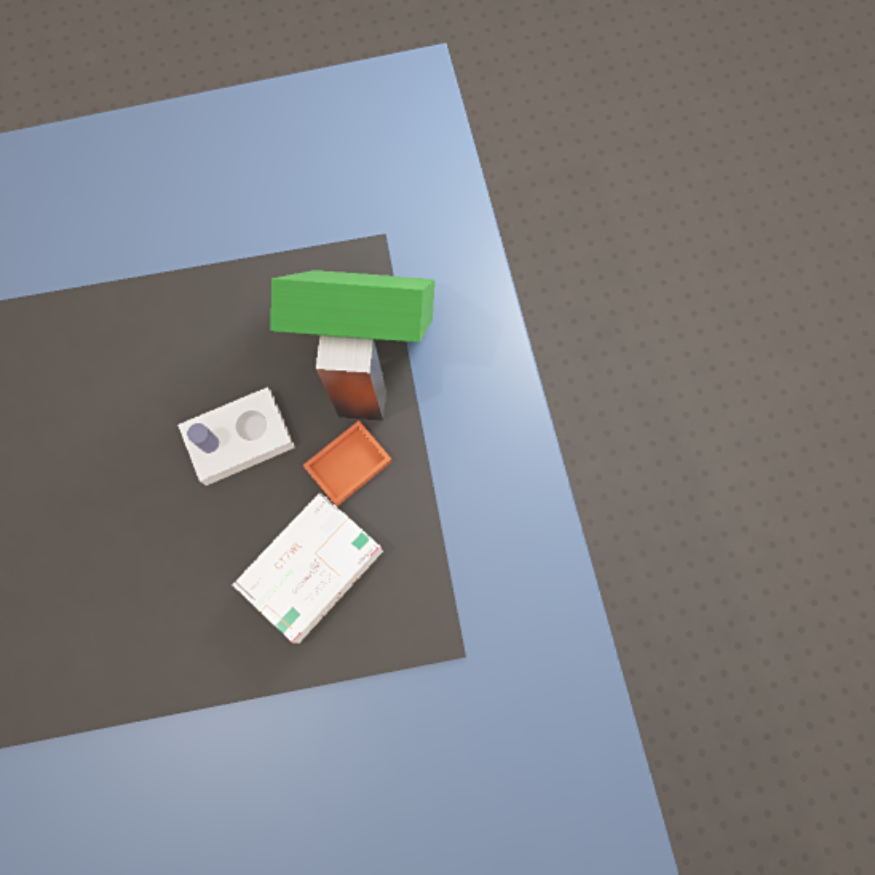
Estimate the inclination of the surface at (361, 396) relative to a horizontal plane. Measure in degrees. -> roughly 90 degrees
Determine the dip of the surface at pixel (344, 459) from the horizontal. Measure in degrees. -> roughly 0 degrees
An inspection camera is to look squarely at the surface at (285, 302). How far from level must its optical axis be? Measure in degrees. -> roughly 61 degrees
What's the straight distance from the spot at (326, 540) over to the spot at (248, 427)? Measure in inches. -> roughly 6 in
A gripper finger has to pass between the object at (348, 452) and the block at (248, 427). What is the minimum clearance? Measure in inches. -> roughly 1 in
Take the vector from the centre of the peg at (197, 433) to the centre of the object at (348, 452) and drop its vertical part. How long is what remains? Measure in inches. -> roughly 5 in
